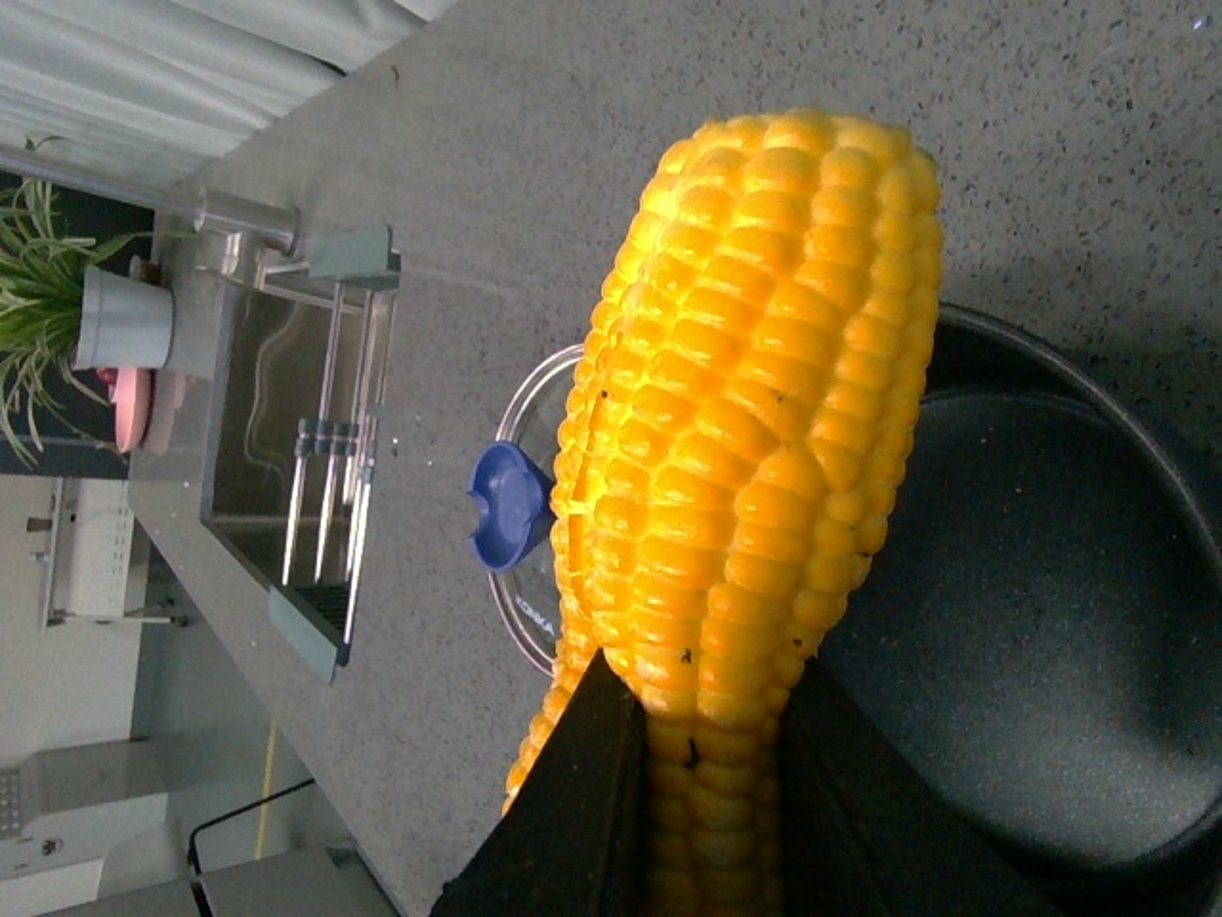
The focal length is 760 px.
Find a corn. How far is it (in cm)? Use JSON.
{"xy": [749, 381], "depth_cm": 8.1}
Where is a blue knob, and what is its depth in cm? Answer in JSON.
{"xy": [510, 488], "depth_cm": 34.5}
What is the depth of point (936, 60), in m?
0.253
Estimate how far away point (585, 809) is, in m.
0.066
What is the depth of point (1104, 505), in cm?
20.5
